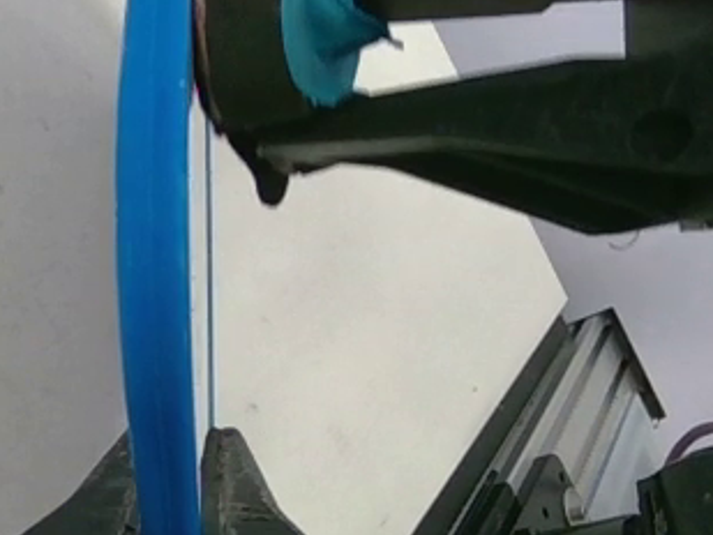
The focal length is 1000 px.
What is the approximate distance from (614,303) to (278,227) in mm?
391

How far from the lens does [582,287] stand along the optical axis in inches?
29.75

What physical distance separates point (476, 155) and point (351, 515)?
25.3 cm

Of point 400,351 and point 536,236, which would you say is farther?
point 536,236

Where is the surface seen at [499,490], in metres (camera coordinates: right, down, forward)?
(0.073, 0.116, 0.525)

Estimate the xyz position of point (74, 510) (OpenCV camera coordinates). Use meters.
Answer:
(-0.030, 0.026, 0.102)

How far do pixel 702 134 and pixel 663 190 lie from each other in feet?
0.120

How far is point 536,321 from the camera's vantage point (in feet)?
2.162

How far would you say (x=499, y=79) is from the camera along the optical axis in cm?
17.2

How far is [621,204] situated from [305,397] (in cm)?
24.1

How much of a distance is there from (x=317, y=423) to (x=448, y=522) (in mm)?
102

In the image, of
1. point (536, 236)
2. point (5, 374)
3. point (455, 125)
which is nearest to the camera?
point (455, 125)

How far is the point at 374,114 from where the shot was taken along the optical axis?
18.2cm

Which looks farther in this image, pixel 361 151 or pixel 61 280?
pixel 61 280

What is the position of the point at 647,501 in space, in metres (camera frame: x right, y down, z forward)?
(0.130, 0.106, 0.465)

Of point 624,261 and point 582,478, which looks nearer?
point 582,478

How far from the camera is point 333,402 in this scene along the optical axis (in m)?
0.433

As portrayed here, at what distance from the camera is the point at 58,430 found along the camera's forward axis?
30.0 centimetres

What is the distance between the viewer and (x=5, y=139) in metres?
0.326

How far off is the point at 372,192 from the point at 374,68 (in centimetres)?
9.4

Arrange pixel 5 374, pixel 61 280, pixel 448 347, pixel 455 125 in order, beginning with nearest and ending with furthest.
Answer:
1. pixel 455 125
2. pixel 5 374
3. pixel 61 280
4. pixel 448 347

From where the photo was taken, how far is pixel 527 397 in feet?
1.984

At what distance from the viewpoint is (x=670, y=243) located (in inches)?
29.00
